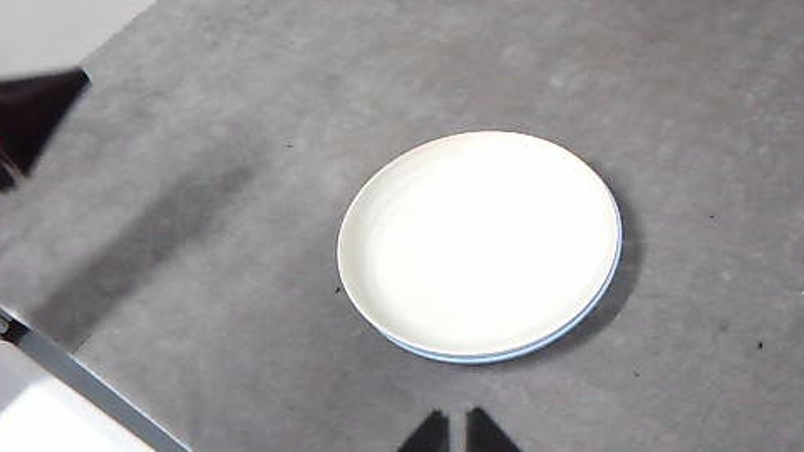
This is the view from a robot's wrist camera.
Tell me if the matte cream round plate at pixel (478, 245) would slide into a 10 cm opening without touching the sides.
No
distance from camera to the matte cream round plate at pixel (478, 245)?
Roughly 55.4 cm
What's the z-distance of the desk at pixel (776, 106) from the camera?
Roughly 58.4 cm
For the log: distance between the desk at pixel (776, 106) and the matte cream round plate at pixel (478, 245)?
Roughly 25.6 cm
